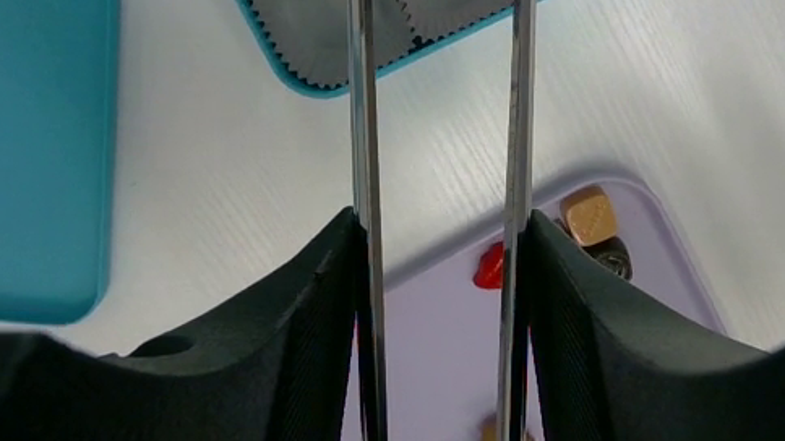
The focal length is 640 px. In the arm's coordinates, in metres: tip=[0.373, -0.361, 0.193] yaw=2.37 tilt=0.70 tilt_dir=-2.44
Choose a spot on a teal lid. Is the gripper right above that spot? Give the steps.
Teal lid: pixel (17, 127)
Spot straight below the gripper: (415, 120)
Offset right in the image ≈ -0.190 m
Offset up in the image ≈ -0.001 m
Image right, in the arm's axes = (cos(yaw), sin(yaw)) = (cos(2.37), sin(2.37)) = (-0.717, 0.697)
Image up, in the arm's axes = (-sin(yaw), cos(yaw)) = (-0.697, -0.717)
Move = offset right × image right + offset up × image up = -0.190 × (-0.717, 0.697) + (-0.001) × (-0.697, -0.717) = (0.137, -0.132) m
Goal = tip + move = (0.373, -0.361) + (0.137, -0.132) = (0.510, -0.493) m
Length of the move = √(0.137² + (-0.132)²) = 0.190 m
Lined up (within 0.02 m)? 0.190 ≥ 0.02, so no
